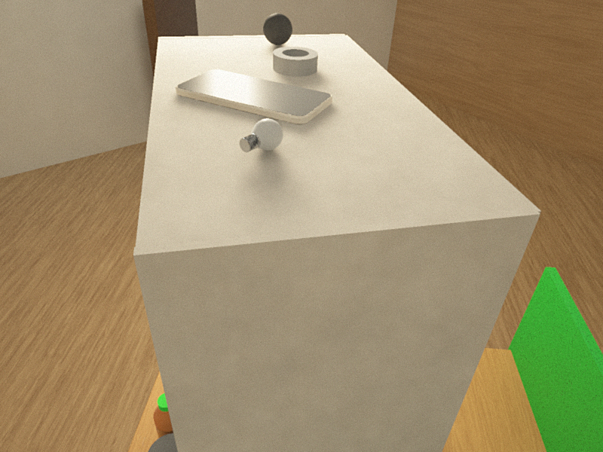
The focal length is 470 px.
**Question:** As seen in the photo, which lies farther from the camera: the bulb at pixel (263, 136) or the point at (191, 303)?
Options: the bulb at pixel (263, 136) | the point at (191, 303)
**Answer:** the bulb at pixel (263, 136)

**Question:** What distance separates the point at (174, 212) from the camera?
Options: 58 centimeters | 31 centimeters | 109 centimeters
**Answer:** 31 centimeters

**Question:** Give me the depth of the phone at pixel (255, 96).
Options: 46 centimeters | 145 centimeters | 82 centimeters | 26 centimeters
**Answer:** 46 centimeters

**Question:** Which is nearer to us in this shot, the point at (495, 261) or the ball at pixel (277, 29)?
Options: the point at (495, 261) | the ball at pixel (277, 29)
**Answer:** the point at (495, 261)

